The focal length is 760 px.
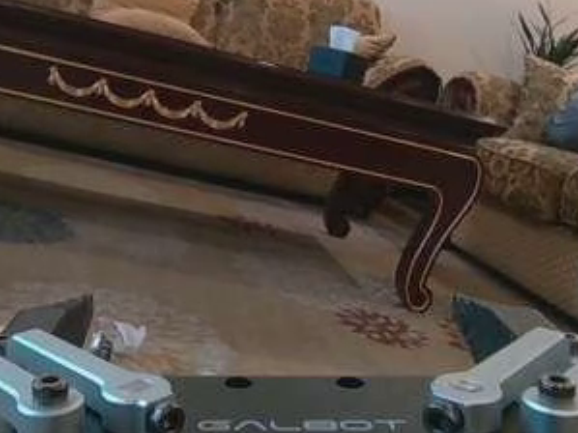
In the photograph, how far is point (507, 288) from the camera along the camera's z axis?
2.46m

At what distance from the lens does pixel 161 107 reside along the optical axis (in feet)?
5.55

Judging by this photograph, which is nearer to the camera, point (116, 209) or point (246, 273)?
point (246, 273)

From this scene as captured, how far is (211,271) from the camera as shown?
181.8 cm

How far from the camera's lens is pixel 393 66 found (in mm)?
3030

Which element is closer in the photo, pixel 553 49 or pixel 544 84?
pixel 544 84

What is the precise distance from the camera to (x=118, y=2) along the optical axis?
127.30 inches

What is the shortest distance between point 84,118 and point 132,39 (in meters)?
1.20

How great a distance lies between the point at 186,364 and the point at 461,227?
168.9 cm

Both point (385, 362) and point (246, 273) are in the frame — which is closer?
point (385, 362)

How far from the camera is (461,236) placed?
2.76 m

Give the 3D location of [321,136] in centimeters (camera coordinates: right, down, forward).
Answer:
(7.5, -19.1, 178.9)

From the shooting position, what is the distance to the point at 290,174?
298.9 centimetres

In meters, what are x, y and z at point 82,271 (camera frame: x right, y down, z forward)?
(-0.431, 0.114, 1.568)

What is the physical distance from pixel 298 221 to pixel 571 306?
3.079 feet

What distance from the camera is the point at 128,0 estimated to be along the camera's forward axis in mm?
3245

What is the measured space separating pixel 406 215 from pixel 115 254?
188.2 cm

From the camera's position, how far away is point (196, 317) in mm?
1481

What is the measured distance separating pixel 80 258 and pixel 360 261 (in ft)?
3.10

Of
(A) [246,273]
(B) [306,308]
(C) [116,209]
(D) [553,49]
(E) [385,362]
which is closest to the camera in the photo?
(E) [385,362]

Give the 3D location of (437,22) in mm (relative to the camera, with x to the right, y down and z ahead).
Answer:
(783, -1031, 3979)

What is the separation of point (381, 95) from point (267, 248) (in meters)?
0.63

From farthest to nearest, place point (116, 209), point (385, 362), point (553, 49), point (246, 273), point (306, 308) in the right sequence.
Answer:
point (553, 49) → point (116, 209) → point (246, 273) → point (306, 308) → point (385, 362)
